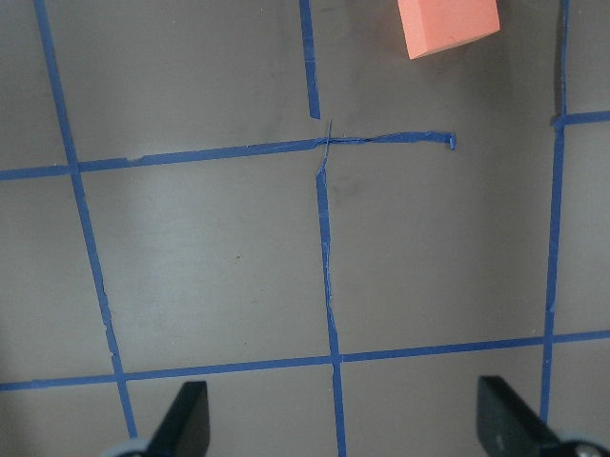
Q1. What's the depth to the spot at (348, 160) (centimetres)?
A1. 44.2 cm

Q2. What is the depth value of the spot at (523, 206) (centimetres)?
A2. 45.4 cm

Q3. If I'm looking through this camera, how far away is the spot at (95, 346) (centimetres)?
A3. 49.3 cm

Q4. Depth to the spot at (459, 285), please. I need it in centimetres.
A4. 47.6 cm

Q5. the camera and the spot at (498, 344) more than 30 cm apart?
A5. yes

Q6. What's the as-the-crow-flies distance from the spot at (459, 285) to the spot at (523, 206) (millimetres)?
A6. 104 mm

